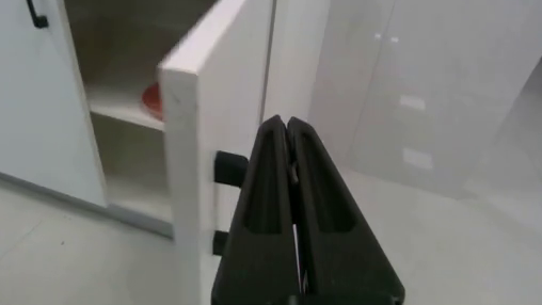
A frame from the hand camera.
Q1. What is the distance between the camera and pixel (1, 295)?
A1. 77.9 cm or so.

Q2. Camera distance of pixel (153, 31)?
A2. I'd estimate 99.8 cm.

Q3. How far apart, point to point, are pixel (530, 191) and pixel (393, 176)?
A3. Approximately 45.2 cm.

Q4. How big is the depth gap between pixel (530, 191) and pixel (72, 214)?
A4. It's 23.5 cm deeper.

Q5. I'd like the distance from the camera to pixel (109, 96).
A5. 73.2 cm from the camera.

Q6. Which of pixel (371, 22) and pixel (393, 176) is at the front, depth-wise?
A6. Pixel (371, 22) is nearer.

Q7. Taking depth into account, what's the distance between pixel (371, 22) and pixel (1, 295)?
A7. Straight line: 116.2 cm.

